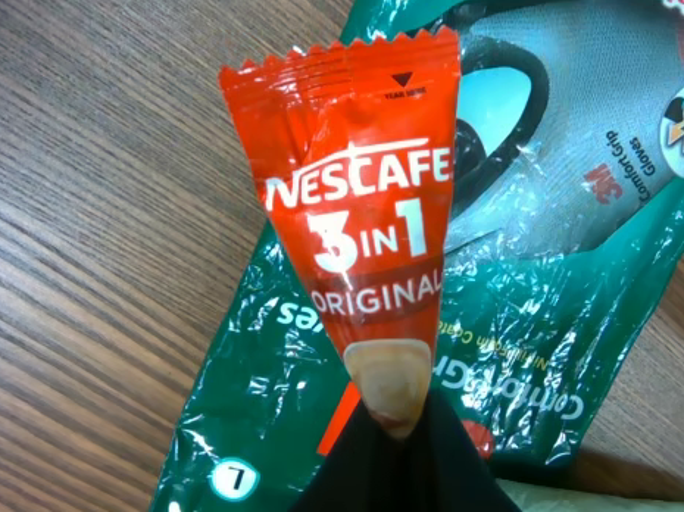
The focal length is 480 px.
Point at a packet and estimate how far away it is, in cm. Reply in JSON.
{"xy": [343, 109], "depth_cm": 7.1}
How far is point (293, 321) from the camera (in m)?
0.143
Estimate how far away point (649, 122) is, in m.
0.141
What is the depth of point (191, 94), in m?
0.138
